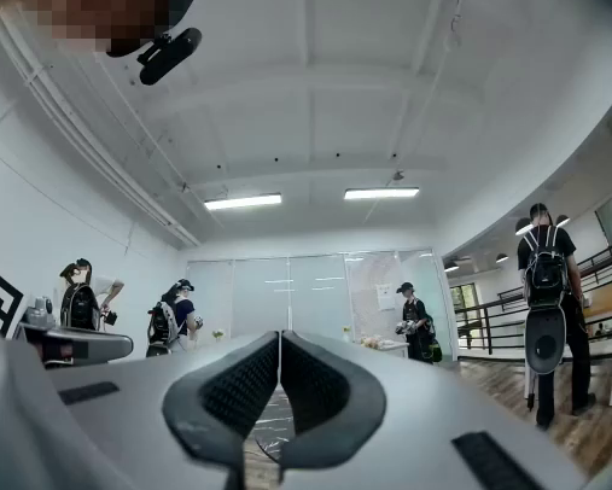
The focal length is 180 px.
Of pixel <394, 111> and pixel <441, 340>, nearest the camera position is pixel <394, 111>.
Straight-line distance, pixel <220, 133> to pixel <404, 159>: 3.2 m.
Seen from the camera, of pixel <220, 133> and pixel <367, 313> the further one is pixel <367, 313>.
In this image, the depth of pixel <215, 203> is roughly 2.5 m.
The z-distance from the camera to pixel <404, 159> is 3.1 m.
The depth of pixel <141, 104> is 1.6 m.
